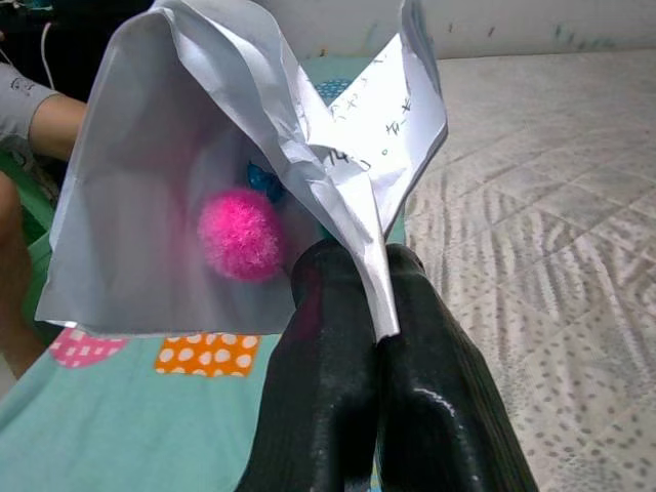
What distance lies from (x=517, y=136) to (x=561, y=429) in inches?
24.72

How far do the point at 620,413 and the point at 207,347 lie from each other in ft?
1.483

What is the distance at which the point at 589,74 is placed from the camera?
1.063 m

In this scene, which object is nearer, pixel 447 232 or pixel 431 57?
pixel 431 57

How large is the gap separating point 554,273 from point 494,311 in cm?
11.3

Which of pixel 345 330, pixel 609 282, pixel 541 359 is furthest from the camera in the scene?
pixel 609 282

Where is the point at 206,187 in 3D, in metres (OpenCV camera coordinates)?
(-0.033, -0.015, 0.114)

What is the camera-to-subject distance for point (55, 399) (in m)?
0.488

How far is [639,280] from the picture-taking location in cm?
53.4

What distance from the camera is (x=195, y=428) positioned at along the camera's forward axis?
1.448ft

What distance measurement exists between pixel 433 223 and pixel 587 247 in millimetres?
218

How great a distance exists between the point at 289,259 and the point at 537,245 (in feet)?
1.924

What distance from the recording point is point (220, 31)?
0.258 feet

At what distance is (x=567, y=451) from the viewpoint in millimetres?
388

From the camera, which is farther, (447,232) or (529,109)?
(529,109)

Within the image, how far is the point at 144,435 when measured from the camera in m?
0.442

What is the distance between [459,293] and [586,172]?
38.9 cm

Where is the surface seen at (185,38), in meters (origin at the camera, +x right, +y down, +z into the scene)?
(-0.027, -0.040, 0.081)

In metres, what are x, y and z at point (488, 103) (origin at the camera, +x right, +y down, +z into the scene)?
(0.386, -0.333, 0.989)

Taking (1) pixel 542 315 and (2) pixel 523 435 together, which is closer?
(2) pixel 523 435

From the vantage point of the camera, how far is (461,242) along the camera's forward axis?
0.625 metres

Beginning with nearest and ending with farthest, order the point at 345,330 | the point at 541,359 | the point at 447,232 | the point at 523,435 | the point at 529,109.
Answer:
the point at 345,330
the point at 523,435
the point at 541,359
the point at 447,232
the point at 529,109

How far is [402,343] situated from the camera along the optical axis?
61 millimetres
